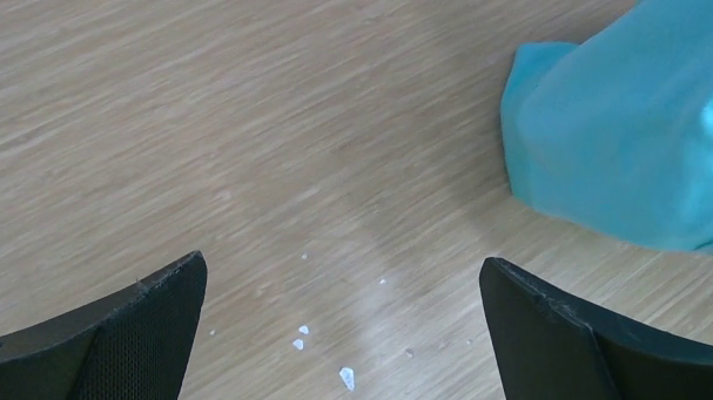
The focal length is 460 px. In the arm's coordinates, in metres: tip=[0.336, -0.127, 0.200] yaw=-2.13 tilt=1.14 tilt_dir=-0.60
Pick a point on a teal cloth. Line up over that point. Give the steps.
Teal cloth: at (618, 119)
Spot straight below the gripper: (321, 298)
Gap right in the picture ≈ 0.127 m
Gap up in the picture ≈ 0.072 m
Picture right, in the arm's axes = (cos(yaw), sin(yaw)) = (cos(-2.13), sin(-2.13)) = (-0.531, -0.848)
Picture up, in the arm's axes = (-sin(yaw), cos(yaw)) = (0.848, -0.531)
Move = gap right × picture right + gap up × picture up = 0.127 × (-0.531, -0.848) + 0.072 × (0.848, -0.531) = (-0.006, -0.146) m
Goal = tip + move = (0.336, -0.127) + (-0.006, -0.146) = (0.330, -0.273) m
Length of the move = √((-0.006)² + (-0.146)²) = 0.146 m
Lined up before the move (within 0.02 m)? 0.146 ≥ 0.02, so no
